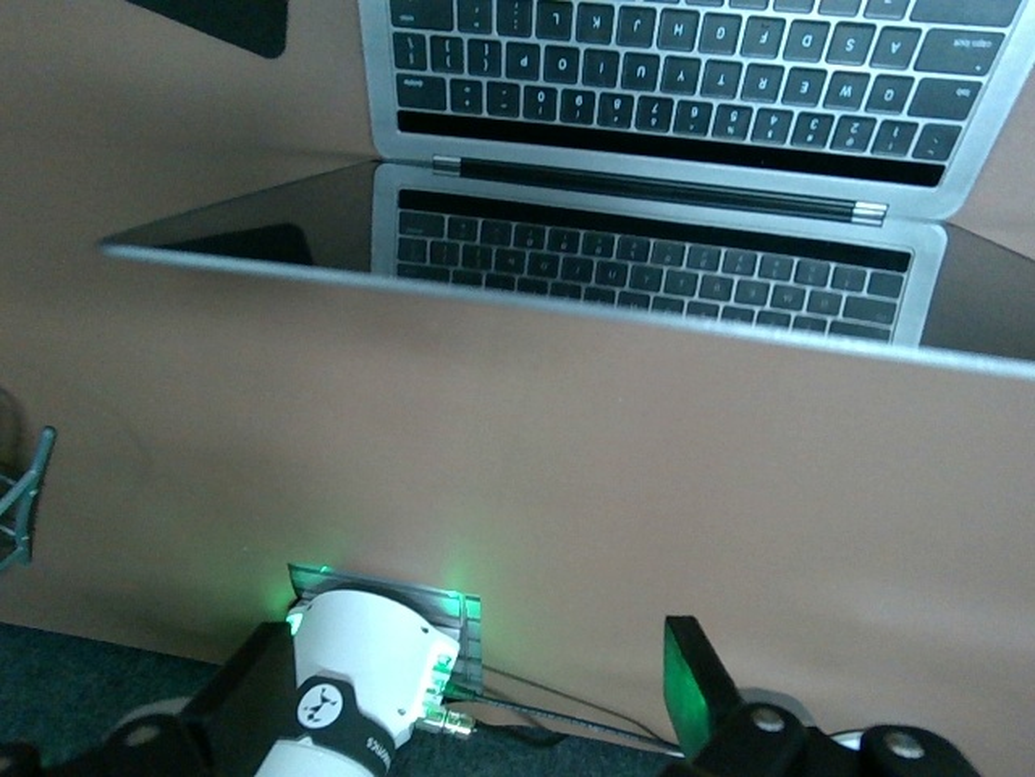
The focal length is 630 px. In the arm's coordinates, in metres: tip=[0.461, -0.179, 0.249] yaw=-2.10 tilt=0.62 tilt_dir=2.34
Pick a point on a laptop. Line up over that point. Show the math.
Laptop: at (681, 259)
Where the gripper would land: (581, 230)
Gap right in the picture ≈ 0.049 m
Gap up in the picture ≈ 0.032 m (measured in the arm's xy plane; from this camera angle, the point appears below the landing spot)
Picture right, in the arm's axes = (cos(yaw), sin(yaw)) = (cos(-2.10), sin(-2.10)) = (-0.505, -0.863)
Picture up, in the arm's axes = (-sin(yaw), cos(yaw)) = (0.863, -0.505)
Move = gap right × picture right + gap up × picture up = 0.049 × (-0.505, -0.863) + 0.032 × (0.863, -0.505) = (0.003, -0.058) m
Target = tip + move = (0.461, -0.179) + (0.003, -0.058) = (0.464, -0.237) m
Distance to move = √(0.003² + (-0.058)²) = 0.058 m
Lined up already (within 0.02 m)? 0.058 ≥ 0.02, so no
